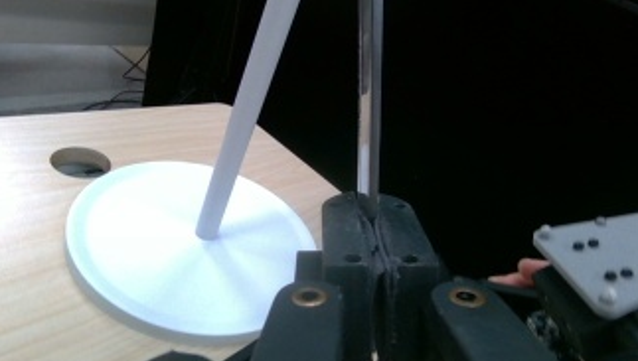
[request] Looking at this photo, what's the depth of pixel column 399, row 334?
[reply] approx. 8.0 centimeters
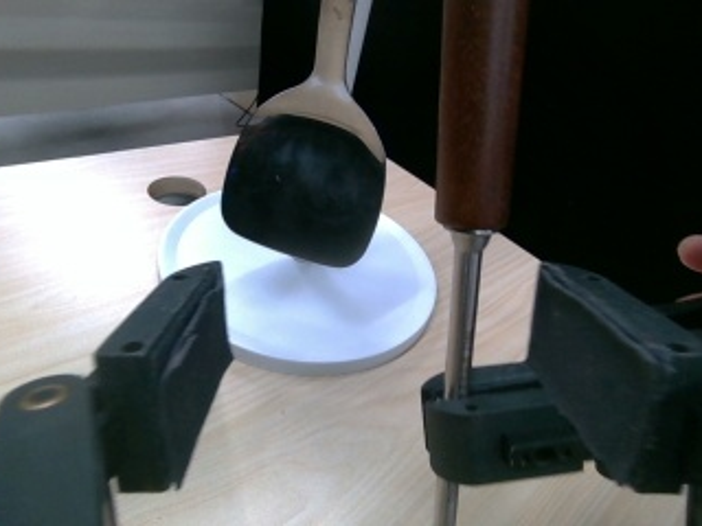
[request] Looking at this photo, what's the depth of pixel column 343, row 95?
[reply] approx. 24.8 centimeters
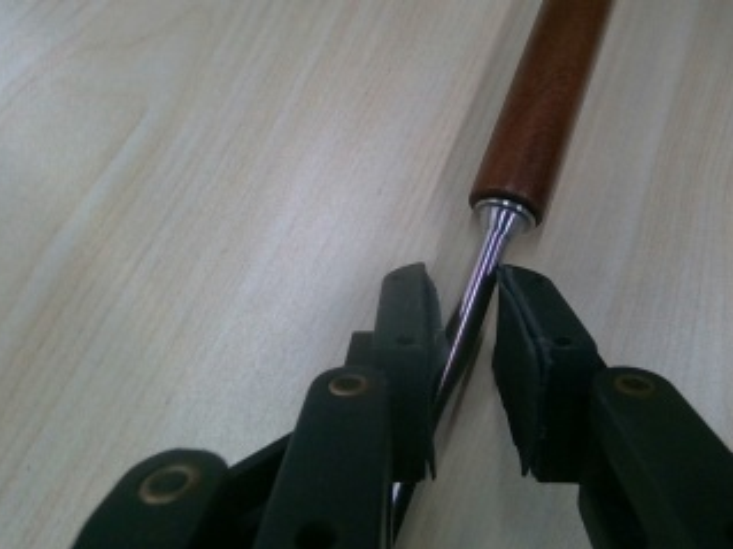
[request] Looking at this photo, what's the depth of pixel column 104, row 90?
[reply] approx. 12.9 centimeters
